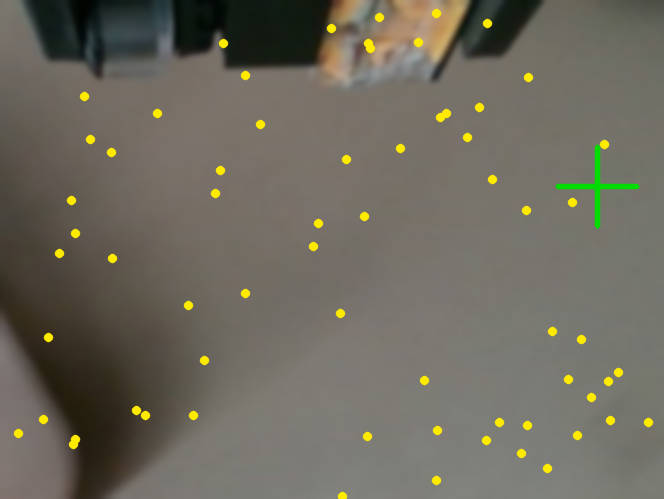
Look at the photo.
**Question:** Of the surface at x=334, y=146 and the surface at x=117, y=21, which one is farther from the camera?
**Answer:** surface at x=334, y=146

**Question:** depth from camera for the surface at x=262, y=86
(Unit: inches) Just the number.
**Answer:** 17.8

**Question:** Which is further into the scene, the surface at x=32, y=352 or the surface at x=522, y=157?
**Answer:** surface at x=32, y=352

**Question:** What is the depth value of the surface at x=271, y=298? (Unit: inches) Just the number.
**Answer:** 17.5

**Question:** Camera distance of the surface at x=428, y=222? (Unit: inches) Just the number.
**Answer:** 16.6

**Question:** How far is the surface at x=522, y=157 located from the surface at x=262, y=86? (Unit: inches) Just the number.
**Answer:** 5.3

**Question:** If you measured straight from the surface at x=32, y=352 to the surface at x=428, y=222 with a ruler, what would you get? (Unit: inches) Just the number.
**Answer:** 9.5

